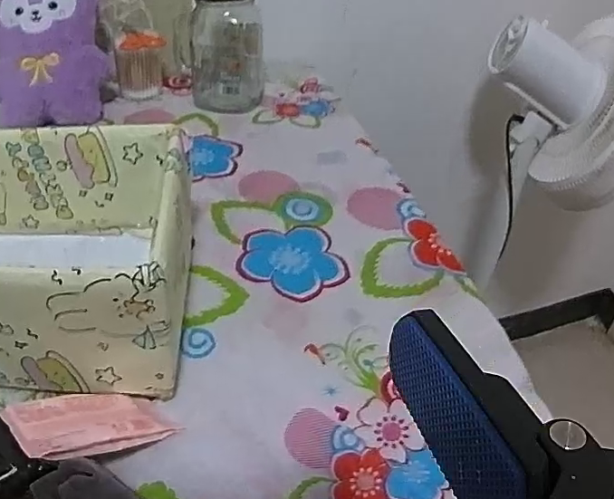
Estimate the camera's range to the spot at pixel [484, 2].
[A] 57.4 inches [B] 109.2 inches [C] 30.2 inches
[C] 30.2 inches
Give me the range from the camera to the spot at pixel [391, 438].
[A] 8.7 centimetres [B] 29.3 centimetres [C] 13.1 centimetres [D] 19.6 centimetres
[B] 29.3 centimetres
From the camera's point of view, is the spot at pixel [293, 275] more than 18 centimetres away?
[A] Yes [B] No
[A] Yes
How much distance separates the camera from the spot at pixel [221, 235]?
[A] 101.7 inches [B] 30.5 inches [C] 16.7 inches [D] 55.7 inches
[C] 16.7 inches
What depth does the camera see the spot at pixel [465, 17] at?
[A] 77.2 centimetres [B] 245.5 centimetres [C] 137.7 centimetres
[A] 77.2 centimetres
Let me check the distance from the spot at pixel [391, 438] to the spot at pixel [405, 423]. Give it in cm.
1.3 centimetres
